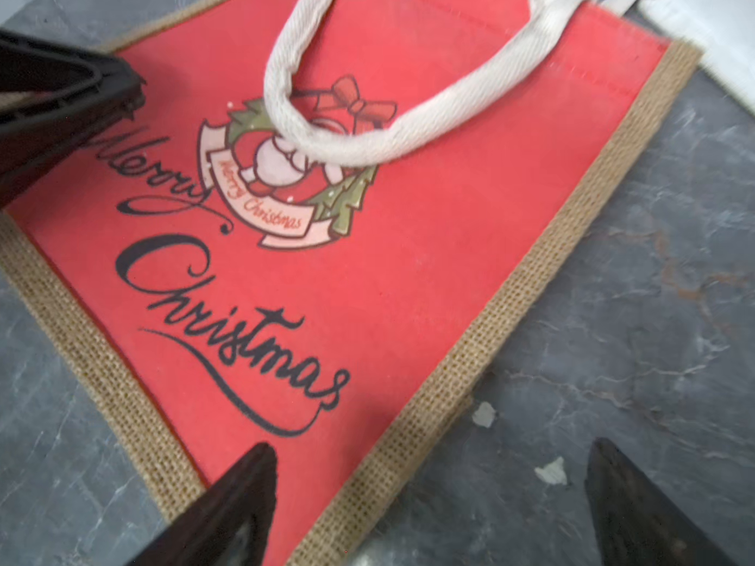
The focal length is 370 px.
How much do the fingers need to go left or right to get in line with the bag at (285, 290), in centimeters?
left 6.4 centimeters
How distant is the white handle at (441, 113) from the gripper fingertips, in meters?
~0.132 meters
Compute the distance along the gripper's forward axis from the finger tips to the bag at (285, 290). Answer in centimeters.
~7.8 centimeters
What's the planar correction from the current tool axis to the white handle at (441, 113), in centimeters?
right 0.6 centimeters and up 6.8 centimeters
